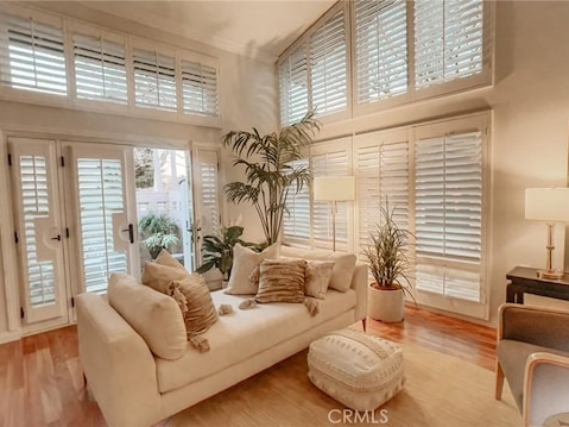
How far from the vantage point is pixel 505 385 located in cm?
218

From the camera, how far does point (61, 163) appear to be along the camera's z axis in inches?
124

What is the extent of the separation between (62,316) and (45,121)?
195cm

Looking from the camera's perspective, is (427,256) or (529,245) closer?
(529,245)

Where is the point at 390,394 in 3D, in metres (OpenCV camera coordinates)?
(0.65, 1.12, 2.00)

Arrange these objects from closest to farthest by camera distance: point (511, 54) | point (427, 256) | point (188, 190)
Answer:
point (511, 54), point (427, 256), point (188, 190)

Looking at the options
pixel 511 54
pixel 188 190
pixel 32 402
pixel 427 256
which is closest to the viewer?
pixel 32 402

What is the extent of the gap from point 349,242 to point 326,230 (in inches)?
16.6

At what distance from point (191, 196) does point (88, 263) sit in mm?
1376

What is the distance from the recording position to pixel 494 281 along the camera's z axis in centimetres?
310

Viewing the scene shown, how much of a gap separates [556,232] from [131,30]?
458 cm

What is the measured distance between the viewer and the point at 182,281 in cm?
208

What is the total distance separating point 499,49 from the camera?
2906mm

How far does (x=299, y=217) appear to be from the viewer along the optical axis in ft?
15.7

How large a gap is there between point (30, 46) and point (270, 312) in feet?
10.6

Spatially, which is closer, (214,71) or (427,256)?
(427,256)

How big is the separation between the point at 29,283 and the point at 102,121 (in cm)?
176

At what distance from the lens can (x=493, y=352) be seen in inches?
104

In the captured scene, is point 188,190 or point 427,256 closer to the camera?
point 427,256

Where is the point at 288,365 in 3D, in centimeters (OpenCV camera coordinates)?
(3, 117, 247)

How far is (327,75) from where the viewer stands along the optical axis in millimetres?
4274

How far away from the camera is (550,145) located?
272 cm

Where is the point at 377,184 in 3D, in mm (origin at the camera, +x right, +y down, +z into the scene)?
(1095, -339, 3837)
